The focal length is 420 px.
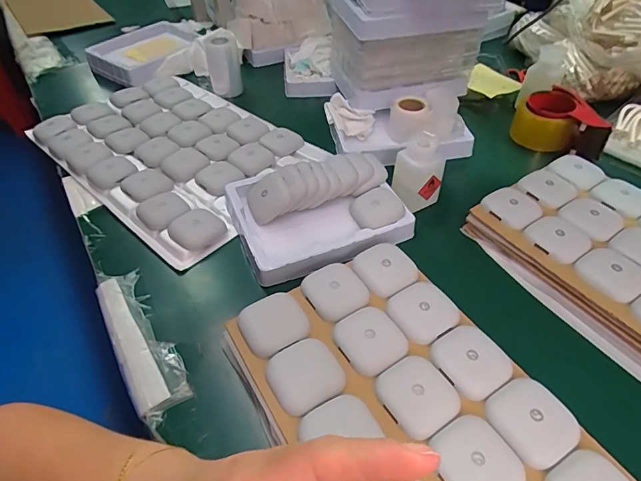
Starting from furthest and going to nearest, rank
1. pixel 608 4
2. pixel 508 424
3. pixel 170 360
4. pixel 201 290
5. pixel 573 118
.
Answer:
1. pixel 608 4
2. pixel 573 118
3. pixel 201 290
4. pixel 170 360
5. pixel 508 424

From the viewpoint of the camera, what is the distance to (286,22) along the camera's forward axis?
947mm

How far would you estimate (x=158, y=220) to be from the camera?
58.3 centimetres

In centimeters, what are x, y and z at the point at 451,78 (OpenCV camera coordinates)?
(23.9, -29.6, 76.5)

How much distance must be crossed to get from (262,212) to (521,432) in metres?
0.38

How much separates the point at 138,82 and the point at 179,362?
0.68 metres

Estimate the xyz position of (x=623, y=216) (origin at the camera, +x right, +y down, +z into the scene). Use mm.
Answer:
(393, -31, 543)

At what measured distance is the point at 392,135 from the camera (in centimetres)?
71.2

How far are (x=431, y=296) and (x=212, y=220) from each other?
317 millimetres

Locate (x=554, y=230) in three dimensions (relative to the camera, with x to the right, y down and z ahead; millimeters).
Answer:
(292, -13, 523)

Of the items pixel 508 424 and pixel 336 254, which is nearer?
pixel 508 424

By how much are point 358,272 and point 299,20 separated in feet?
2.44

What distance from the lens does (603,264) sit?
1.588ft

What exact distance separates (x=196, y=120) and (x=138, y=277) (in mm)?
355

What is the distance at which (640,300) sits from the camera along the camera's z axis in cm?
45.1

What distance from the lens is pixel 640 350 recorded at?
432 mm

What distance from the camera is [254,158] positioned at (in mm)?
683

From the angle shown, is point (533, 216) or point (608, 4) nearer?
point (533, 216)

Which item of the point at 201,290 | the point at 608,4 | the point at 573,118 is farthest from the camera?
the point at 608,4

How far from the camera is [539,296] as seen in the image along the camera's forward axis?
503 millimetres

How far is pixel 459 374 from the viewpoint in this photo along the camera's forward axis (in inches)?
15.49

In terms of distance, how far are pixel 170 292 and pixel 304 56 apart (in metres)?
0.62
